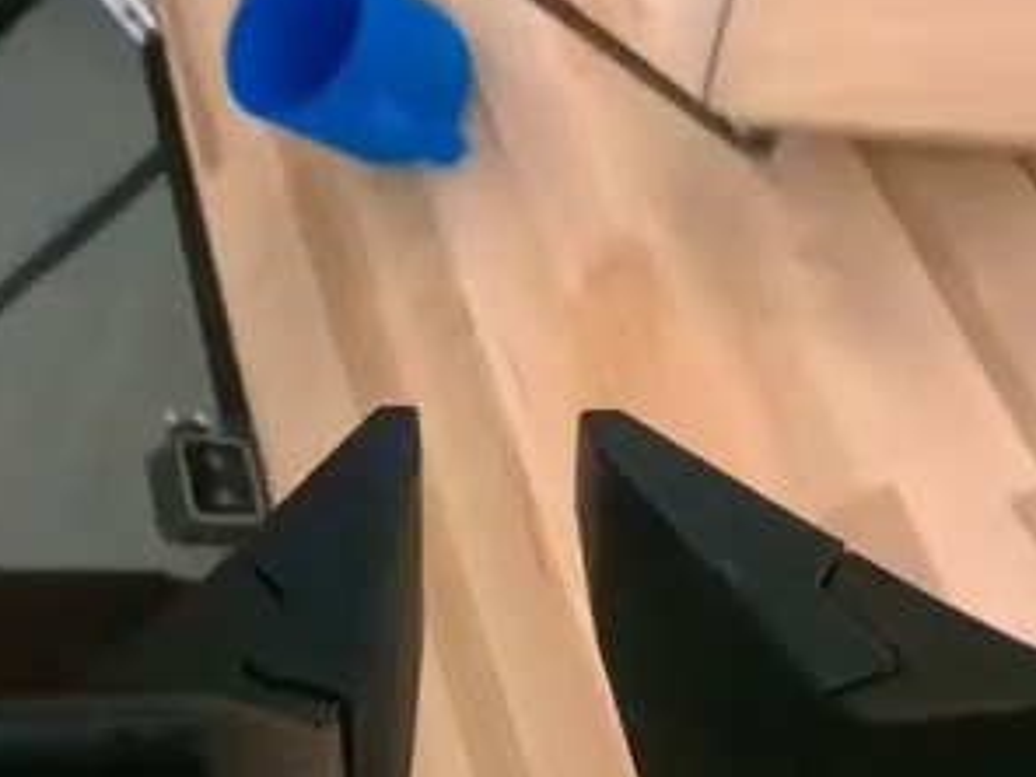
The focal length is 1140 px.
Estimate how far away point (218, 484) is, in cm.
53.6
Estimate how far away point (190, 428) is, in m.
0.556
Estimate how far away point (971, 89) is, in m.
0.361
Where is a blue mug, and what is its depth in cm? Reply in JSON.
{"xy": [397, 57], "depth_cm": 48.7}
